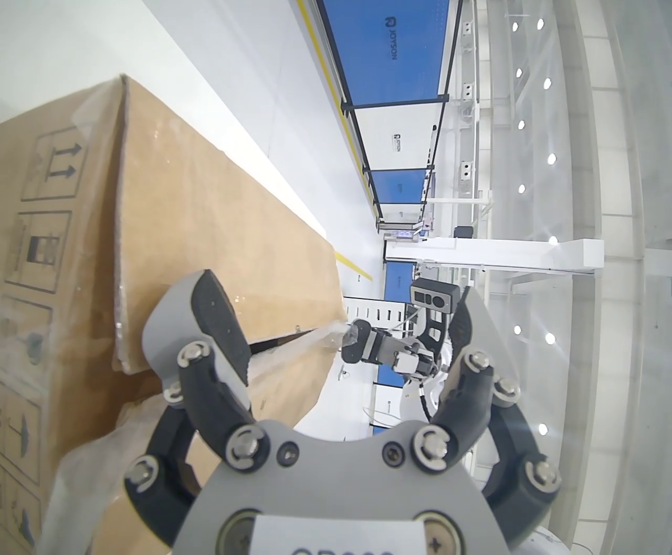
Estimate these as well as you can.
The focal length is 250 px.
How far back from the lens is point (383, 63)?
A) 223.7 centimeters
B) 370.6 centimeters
A
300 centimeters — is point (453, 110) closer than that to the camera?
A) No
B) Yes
A
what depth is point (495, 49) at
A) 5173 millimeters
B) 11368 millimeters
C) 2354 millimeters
A
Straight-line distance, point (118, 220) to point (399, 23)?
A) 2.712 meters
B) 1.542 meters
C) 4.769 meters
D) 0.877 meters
A
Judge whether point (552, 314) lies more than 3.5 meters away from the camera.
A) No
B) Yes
B
